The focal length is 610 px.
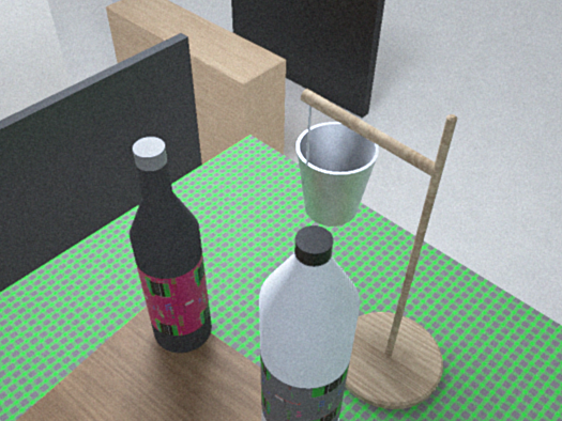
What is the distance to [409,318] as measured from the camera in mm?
783

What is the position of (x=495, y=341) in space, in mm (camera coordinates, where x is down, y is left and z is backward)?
(167, -271, -776)

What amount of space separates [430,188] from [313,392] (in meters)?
0.216

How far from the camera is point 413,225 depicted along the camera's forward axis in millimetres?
1929

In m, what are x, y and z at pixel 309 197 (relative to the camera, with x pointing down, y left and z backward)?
(-0.015, -0.032, -0.679)

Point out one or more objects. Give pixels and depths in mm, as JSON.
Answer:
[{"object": "bottle", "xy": [168, 255], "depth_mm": 624}, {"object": "cup", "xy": [329, 188], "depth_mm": 649}]

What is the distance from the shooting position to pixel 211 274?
2.778 feet

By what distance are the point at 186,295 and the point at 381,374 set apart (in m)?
0.252

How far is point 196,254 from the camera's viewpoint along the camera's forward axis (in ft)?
2.144

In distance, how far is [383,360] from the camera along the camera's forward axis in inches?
29.01

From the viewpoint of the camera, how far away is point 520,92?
245.2 centimetres

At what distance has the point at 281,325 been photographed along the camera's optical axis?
503 millimetres

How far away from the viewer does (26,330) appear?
774 mm
